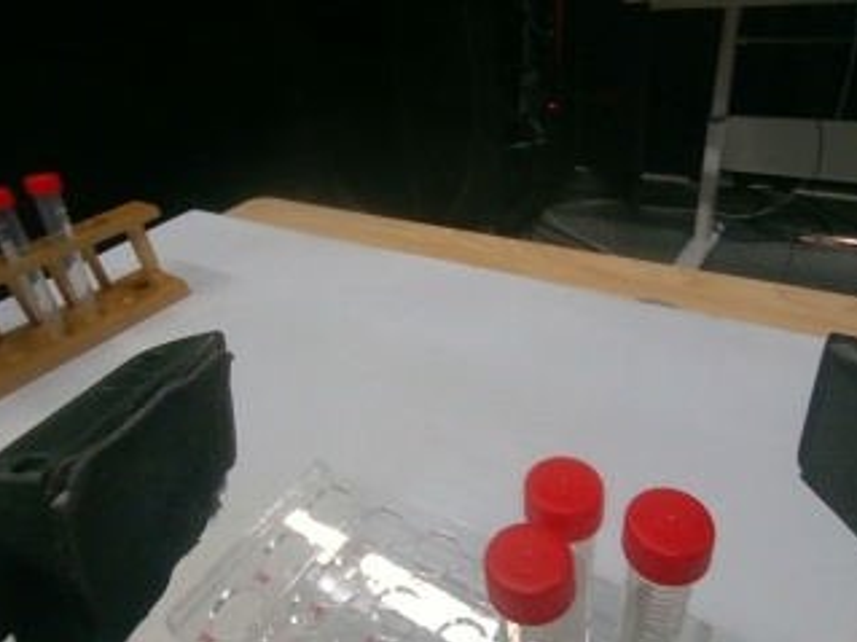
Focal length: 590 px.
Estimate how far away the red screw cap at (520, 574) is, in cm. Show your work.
Physical span ≈ 1.9 cm
Endpoints: (487, 574), (573, 574)
Span in pixels = 573 - 487 = 86 px
Distance from the camera = focal length · physical span / span in pixels = 590 · 1.9 / 86 = 13.0 cm
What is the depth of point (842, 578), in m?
0.248
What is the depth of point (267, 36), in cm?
152.9
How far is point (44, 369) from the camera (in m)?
0.440
